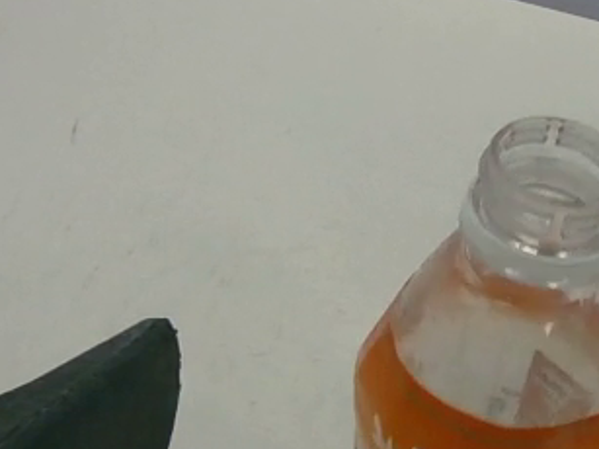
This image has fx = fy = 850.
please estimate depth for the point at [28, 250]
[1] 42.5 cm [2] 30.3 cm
1
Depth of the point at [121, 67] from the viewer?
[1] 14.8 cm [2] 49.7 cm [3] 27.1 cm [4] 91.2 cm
2
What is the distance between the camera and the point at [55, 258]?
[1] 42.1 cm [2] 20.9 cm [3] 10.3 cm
1
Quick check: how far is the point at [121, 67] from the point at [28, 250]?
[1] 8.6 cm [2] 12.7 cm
2
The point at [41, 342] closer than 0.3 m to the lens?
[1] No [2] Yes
1
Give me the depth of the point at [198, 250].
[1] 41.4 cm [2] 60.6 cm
1
